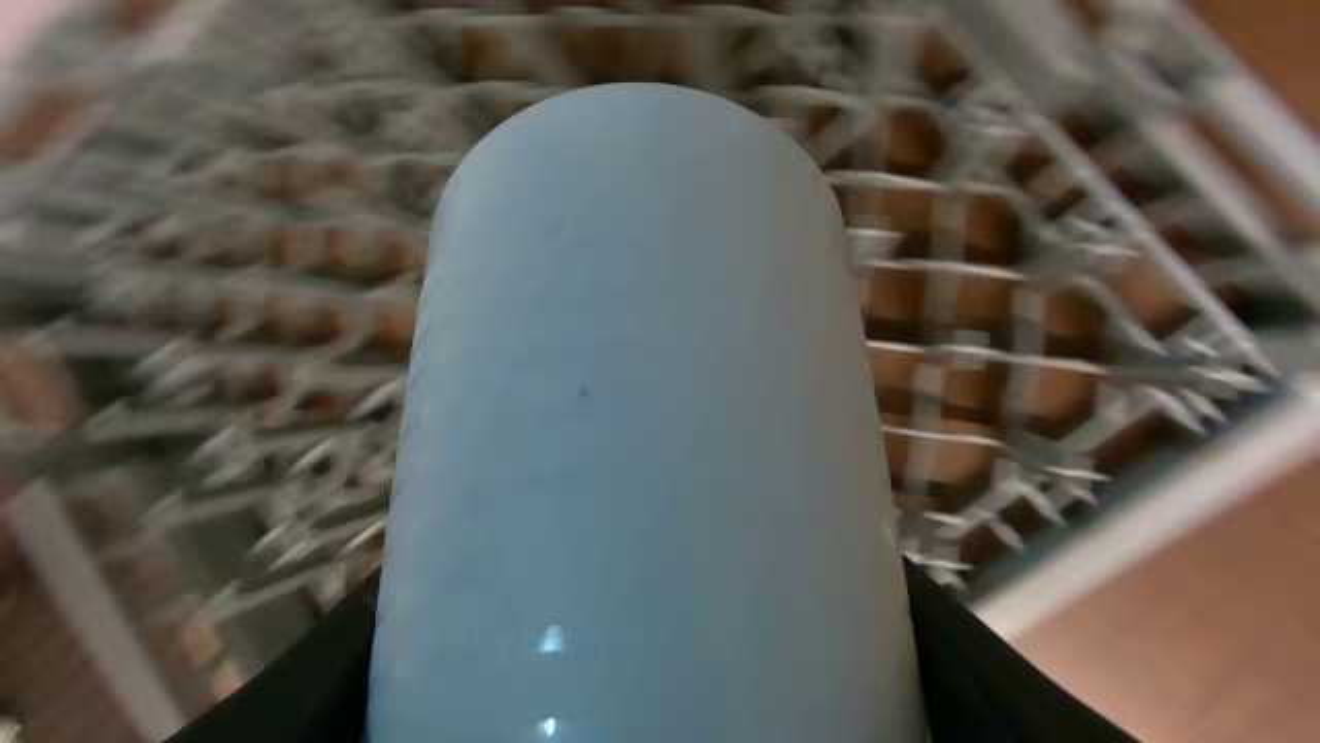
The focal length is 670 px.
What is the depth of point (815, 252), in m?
0.087
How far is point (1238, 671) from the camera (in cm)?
28.7
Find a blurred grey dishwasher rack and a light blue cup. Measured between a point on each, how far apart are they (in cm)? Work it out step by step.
Blurred grey dishwasher rack: pixel (1034, 312), depth ≈ 29.6 cm
Light blue cup: pixel (640, 393), depth ≈ 6.8 cm
Difference in the image plane ≈ 17.3 cm
Depth difference = 29.6 - 6.8 = 22.8 cm
Total distance = sqrt(difference in the image plane^2 + depth difference^2) = sqrt(17.3^2 + 22.8^2) = 28.6 cm
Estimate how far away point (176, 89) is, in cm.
37.0
